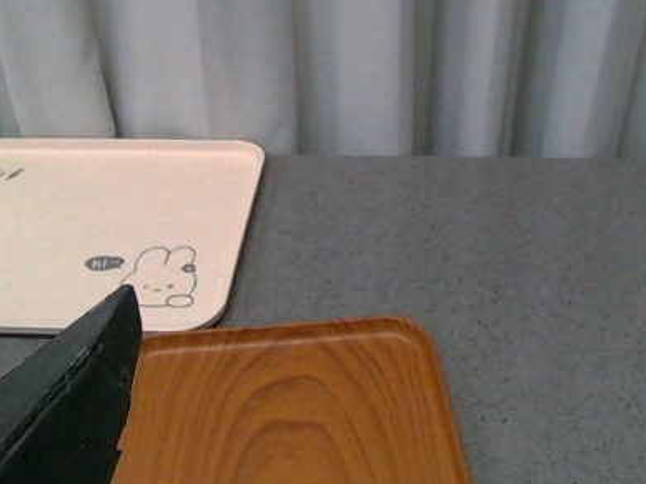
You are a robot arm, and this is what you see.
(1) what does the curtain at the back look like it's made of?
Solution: fabric
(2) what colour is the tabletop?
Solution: speckled grey
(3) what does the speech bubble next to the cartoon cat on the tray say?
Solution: It says "hi~", but the cartoon looks like a bunny, not a cat.
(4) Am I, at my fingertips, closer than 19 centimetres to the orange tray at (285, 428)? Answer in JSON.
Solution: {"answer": false}
